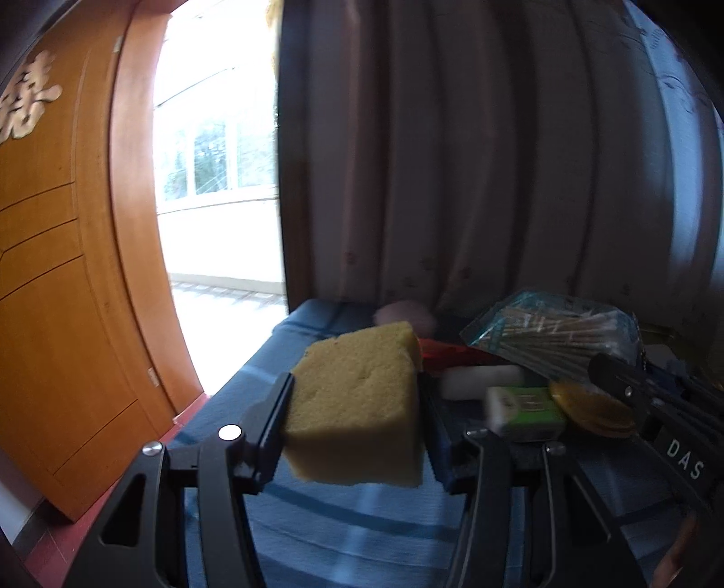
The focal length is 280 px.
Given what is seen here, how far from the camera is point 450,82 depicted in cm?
24.5

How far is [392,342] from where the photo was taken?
0.378 ft

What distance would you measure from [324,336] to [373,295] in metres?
0.109

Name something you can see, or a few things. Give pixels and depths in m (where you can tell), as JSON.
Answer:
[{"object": "red pouch", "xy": [448, 351], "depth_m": 0.245}, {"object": "white roll", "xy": [482, 380], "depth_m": 0.227}, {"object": "pink puff", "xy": [407, 315]}, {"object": "blue checked cloth", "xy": [353, 534], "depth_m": 0.131}, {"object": "yellow sponge block", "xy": [358, 403], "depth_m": 0.089}, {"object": "green tissue pack", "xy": [525, 407], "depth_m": 0.188}]

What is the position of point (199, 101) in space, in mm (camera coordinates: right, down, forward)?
(-1686, -2255, 2050)

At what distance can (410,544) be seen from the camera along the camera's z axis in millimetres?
122

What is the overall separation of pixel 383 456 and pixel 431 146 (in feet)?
1.077

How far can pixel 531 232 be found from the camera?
0.308 m

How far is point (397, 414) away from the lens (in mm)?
82

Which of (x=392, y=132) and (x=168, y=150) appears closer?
(x=392, y=132)

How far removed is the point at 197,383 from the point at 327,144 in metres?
1.319

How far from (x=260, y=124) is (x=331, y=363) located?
2728mm

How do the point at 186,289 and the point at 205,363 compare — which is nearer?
the point at 205,363

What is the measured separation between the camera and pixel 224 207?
2.388 meters

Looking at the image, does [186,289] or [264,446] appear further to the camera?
[186,289]

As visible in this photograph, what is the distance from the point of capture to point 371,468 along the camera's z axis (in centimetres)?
8.7

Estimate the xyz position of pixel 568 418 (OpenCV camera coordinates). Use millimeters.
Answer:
(181, 92, 170)

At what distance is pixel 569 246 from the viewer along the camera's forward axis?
0.294 meters
